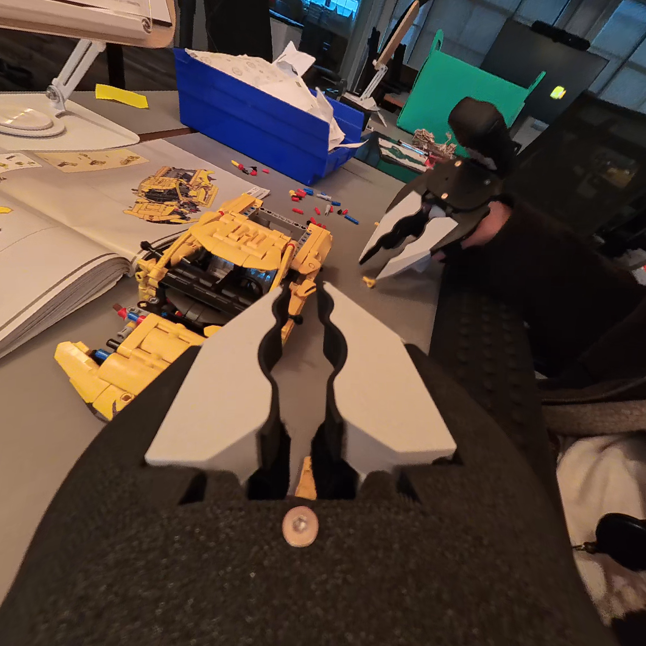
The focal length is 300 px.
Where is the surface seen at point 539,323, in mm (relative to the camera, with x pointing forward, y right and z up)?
(400, 270, 0)

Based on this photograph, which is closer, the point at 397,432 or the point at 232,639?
the point at 232,639

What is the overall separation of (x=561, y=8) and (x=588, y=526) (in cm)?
758.2

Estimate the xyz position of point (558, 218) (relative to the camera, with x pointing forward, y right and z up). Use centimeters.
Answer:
(101.6, 75.5, 33.9)

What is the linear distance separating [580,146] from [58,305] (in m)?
1.448

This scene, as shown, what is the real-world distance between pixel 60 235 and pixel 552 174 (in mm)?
1376

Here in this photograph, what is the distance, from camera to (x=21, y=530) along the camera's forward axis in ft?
0.439

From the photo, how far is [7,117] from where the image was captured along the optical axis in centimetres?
32.9

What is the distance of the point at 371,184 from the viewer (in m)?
0.635

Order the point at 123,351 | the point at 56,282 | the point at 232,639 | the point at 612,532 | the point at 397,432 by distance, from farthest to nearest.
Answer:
1. the point at 612,532
2. the point at 56,282
3. the point at 123,351
4. the point at 397,432
5. the point at 232,639

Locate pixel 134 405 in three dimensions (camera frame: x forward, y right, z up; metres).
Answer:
(0.073, -0.047, -0.020)

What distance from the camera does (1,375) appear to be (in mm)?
170

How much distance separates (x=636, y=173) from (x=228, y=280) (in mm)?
1237

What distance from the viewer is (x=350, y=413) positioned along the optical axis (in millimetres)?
75

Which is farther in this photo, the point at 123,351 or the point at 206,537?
the point at 123,351

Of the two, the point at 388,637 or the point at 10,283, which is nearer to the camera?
the point at 388,637

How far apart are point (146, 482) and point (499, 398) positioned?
0.932 feet

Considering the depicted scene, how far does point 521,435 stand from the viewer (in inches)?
9.75

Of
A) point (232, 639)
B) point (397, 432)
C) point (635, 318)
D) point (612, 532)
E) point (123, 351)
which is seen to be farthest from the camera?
point (635, 318)

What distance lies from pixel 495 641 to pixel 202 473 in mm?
52

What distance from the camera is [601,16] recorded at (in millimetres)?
4679

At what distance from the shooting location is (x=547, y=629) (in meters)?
0.043

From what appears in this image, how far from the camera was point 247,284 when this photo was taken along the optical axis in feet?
0.781
